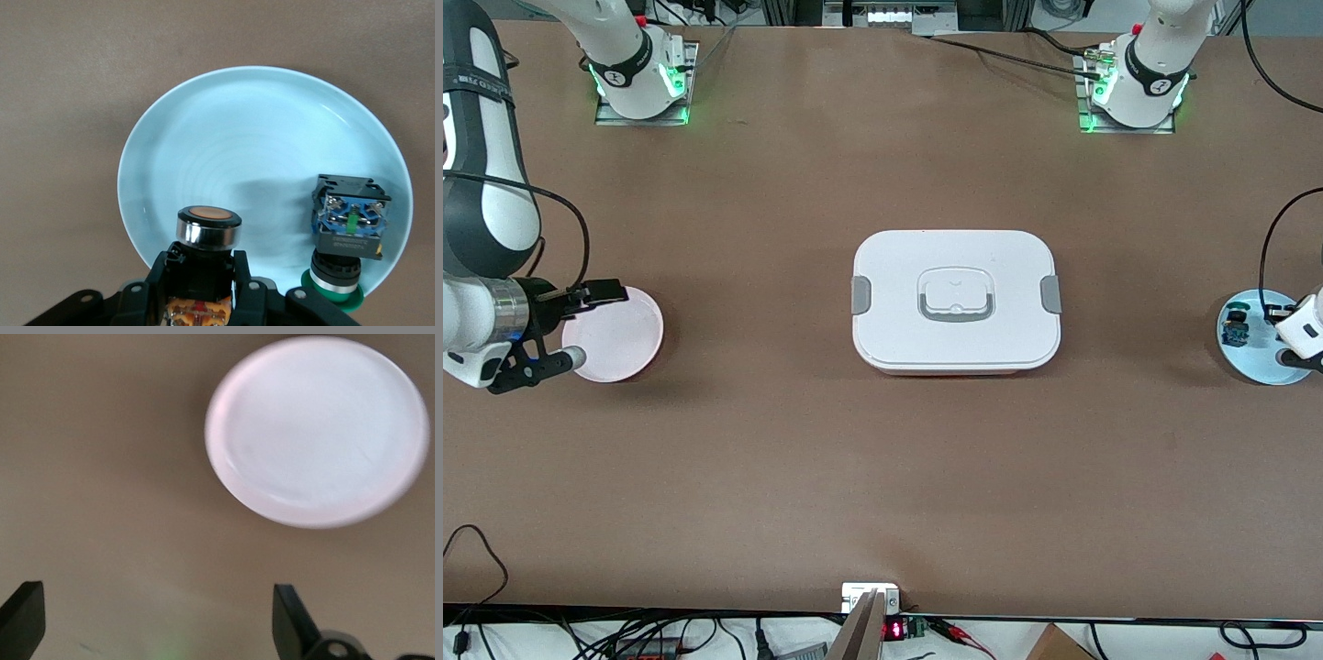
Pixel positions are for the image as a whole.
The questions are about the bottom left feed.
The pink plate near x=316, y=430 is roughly nineteen centimetres across.
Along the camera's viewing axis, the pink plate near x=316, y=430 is thirty-six centimetres out.
